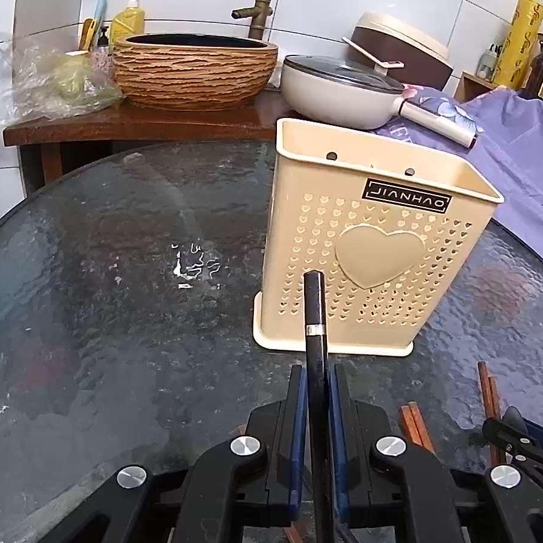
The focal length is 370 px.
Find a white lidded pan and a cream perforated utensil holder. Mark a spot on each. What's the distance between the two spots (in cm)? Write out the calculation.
White lidded pan: pixel (338, 92), depth ~ 67.4 cm
Cream perforated utensil holder: pixel (381, 248), depth ~ 22.4 cm
Offset in the image plane ~ 35.7 cm
Depth offset = 67.4 - 22.4 = 45.0 cm
Distance = sqrt(offset in the image plane**2 + depth offset**2) = sqrt(35.7**2 + 45.0**2) = 57.4 cm
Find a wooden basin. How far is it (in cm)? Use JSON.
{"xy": [195, 67], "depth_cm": 58.2}
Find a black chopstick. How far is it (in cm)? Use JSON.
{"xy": [314, 309], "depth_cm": 11.3}
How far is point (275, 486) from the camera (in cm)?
6.6
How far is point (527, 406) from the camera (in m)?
0.286
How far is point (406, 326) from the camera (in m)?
0.281
